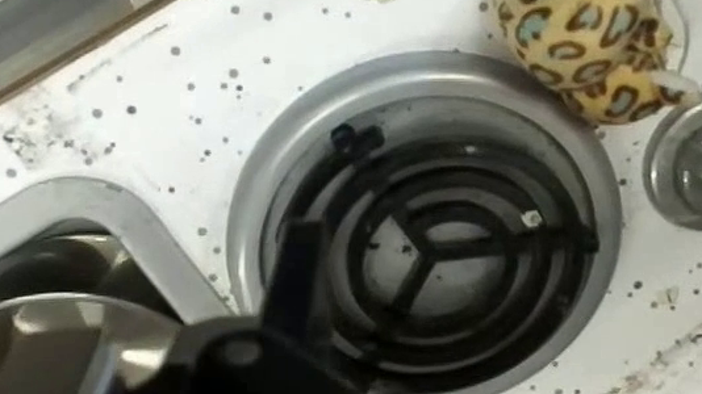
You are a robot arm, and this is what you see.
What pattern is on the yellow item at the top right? It has a leopard-like pattern of brown-outlined spots with bluish centers.
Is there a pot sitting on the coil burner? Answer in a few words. No, it's uncovered.
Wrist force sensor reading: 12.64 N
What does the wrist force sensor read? 12.64 N
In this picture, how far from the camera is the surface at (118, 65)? Approx. 302mm.
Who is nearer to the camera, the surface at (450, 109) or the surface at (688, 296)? The surface at (450, 109).
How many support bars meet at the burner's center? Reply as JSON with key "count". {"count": 3}
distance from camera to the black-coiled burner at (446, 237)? Approx. 319mm.
